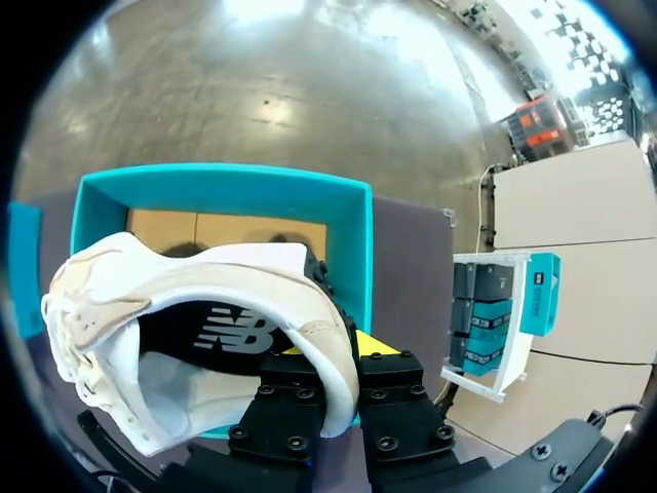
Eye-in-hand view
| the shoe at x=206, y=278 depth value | 7cm |
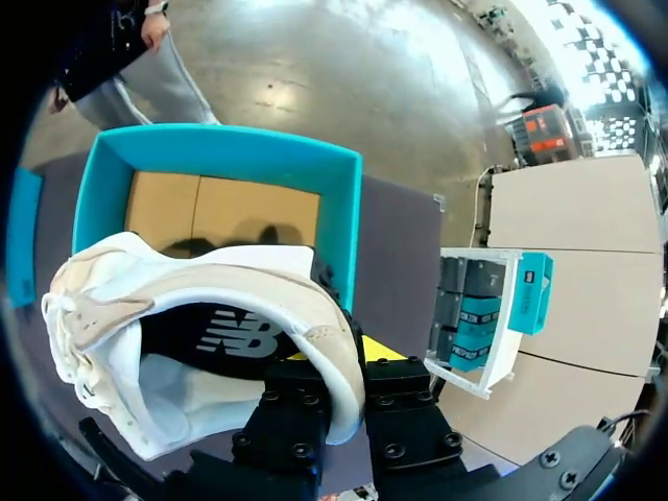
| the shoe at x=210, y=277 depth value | 7cm |
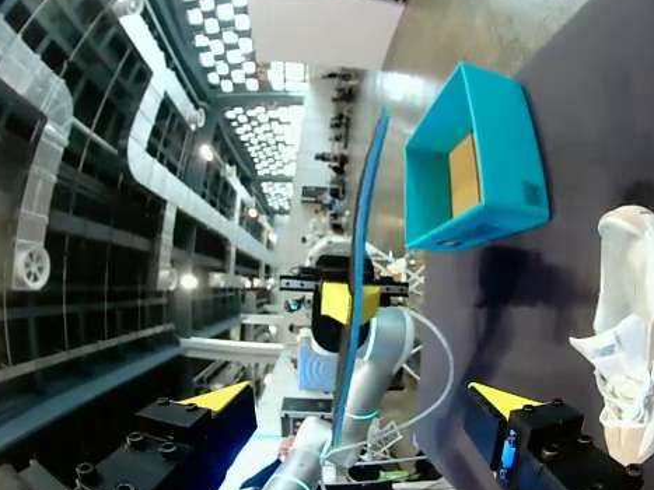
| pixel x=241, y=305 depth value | 845cm |
